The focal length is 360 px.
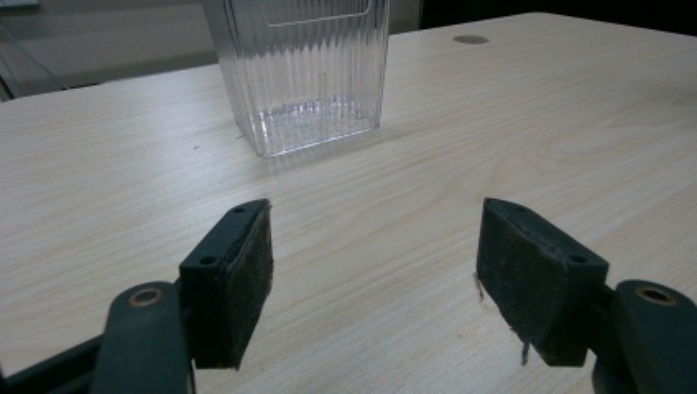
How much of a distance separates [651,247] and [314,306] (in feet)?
0.542

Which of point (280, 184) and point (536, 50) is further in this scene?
point (536, 50)

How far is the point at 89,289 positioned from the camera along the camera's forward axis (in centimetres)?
15.7

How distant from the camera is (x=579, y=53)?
436mm

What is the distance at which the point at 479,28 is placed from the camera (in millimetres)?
546

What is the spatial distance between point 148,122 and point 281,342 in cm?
24.4

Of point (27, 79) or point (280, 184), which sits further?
point (27, 79)

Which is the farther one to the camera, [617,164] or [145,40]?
[145,40]

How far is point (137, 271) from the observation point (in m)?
0.166

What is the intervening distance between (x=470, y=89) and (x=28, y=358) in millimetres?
355

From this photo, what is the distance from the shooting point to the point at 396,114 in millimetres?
299

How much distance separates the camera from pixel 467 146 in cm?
25.4

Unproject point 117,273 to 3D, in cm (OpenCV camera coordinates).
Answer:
(-10.7, 3.5, 16.5)

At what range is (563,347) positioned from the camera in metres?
0.070

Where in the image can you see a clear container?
(300, 74)

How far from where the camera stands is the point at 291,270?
165 millimetres

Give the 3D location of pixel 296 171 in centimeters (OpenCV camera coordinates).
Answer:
(-3.4, -1.7, 23.1)

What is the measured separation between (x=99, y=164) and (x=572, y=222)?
29.6cm
